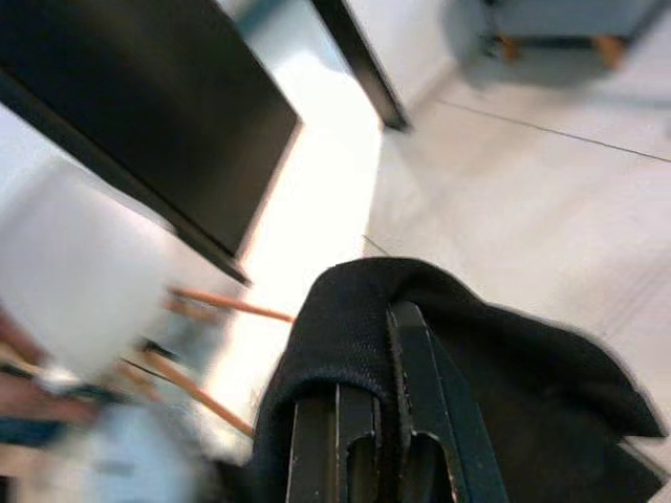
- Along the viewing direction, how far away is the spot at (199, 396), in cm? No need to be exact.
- 100 centimetres
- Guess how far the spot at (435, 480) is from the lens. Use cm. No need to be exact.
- 6 centimetres
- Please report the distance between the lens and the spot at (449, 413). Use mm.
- 68 millimetres
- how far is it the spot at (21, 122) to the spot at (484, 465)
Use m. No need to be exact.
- 1.20 metres
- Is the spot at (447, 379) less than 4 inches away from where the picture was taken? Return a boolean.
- true
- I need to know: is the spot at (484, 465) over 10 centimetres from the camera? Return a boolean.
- false
